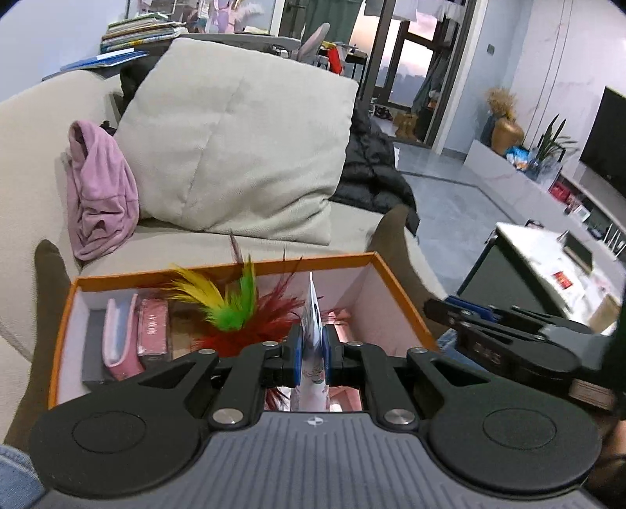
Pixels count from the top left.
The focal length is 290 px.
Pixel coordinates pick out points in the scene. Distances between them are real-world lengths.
- I'd like to know the distance between pixel (256, 225) and pixel (112, 53). Reply in plain English.
- The distance from pixel (256, 225) to pixel (112, 53) is 0.658 m.
- the depth at pixel (112, 53)? Reply in plain English.
- The distance from the camera to pixel (112, 53) is 0.463 m.
- I need to know if pixel (256, 225) is closer than 0.7 m to the camera. Reply YES or NO.
- YES.
- Along the viewing direction, how far away is pixel (365, 56)? Reply in plain English.
- The distance between the lens and pixel (365, 56) is 1.594 m.
- Depth to pixel (247, 410), please. Reply in plain English.
- Seen from the camera, pixel (247, 410) lies at a depth of 0.062 m.
